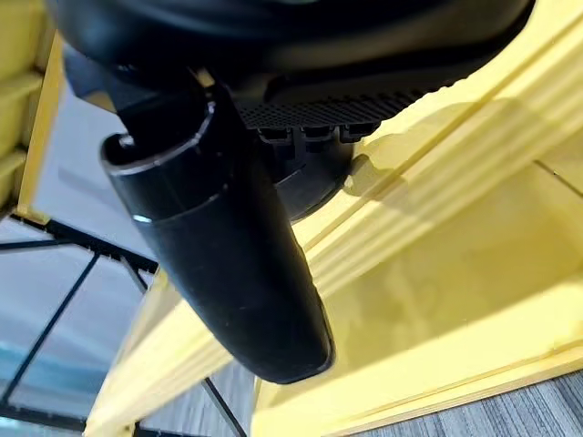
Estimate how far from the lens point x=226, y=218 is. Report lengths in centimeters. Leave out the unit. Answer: 5.5
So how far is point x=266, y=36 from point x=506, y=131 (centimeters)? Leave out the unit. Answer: 14.3
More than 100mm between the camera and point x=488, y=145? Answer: Yep
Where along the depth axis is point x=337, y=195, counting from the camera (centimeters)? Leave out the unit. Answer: 16.4
